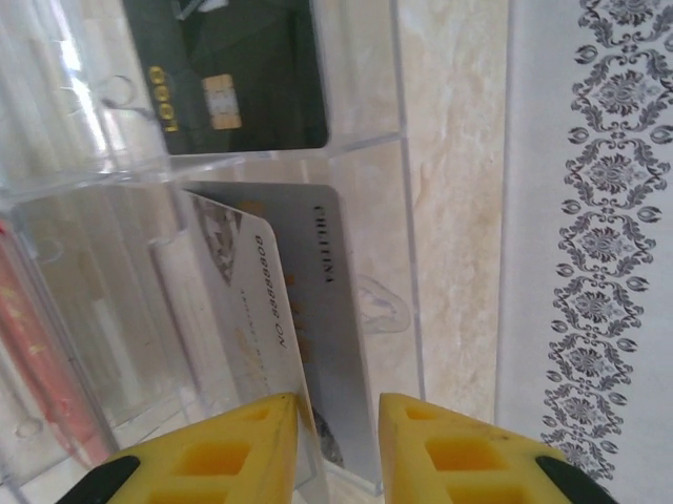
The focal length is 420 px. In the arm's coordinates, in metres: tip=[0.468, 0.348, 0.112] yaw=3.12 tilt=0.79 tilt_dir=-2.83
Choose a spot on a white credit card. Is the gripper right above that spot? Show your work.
White credit card: pixel (247, 305)
Spot straight below the gripper: (270, 372)
Offset right in the picture ≈ -0.004 m
Offset up in the picture ≈ 0.020 m
Picture right, in the arm's axes = (cos(yaw), sin(yaw)) = (cos(3.12), sin(3.12)) = (-1.000, 0.022)
Picture up, in the arm's axes = (-sin(yaw), cos(yaw)) = (-0.022, -1.000)
Move = offset right × picture right + offset up × picture up = -0.004 × (-1.000, 0.022) + 0.020 × (-0.022, -1.000) = (0.004, -0.020) m
Target = tip + move = (0.468, 0.348) + (0.004, -0.020) = (0.472, 0.328) m
Length of the move = √(0.004² + (-0.020)²) = 0.02040 m
Lined up (within 0.02 m)? 0.02040 ≥ 0.02, so no
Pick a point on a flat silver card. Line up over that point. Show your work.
Flat silver card: pixel (334, 315)
Spot straight below the gripper: (270, 372)
Offset right in the picture ≈ 0.006 m
Offset up in the picture ≈ 0.020 m
Picture right, in the arm's axes = (cos(yaw), sin(yaw)) = (cos(3.12), sin(3.12)) = (-1.000, 0.022)
Picture up, in the arm's axes = (-sin(yaw), cos(yaw)) = (-0.022, -1.000)
Move = offset right × picture right + offset up × picture up = 0.006 × (-1.000, 0.022) + 0.020 × (-0.022, -1.000) = (-0.006, -0.020) m
Target = tip + move = (0.468, 0.348) + (-0.006, -0.020) = (0.462, 0.328) m
Length of the move = √((-0.006)² + (-0.020)²) = 0.021 m
Lined up before the move (within 0.02 m)? 0.021 ≥ 0.02, so no
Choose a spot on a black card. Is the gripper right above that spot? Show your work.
Black card: pixel (242, 74)
Spot straight below the gripper: (270, 372)
Offset right in the picture ≈ -0.012 m
Offset up in the picture ≈ 0.072 m
Picture right, in the arm's axes = (cos(yaw), sin(yaw)) = (cos(3.12), sin(3.12)) = (-1.000, 0.022)
Picture up, in the arm's axes = (-sin(yaw), cos(yaw)) = (-0.022, -1.000)
Move = offset right × picture right + offset up × picture up = -0.012 × (-1.000, 0.022) + 0.072 × (-0.022, -1.000) = (0.010, -0.072) m
Target = tip + move = (0.468, 0.348) + (0.010, -0.072) = (0.478, 0.276) m
Length of the move = √(0.010² + (-0.072)²) = 0.073 m
Lined up (within 0.02 m)? 0.073 ≥ 0.02, so no
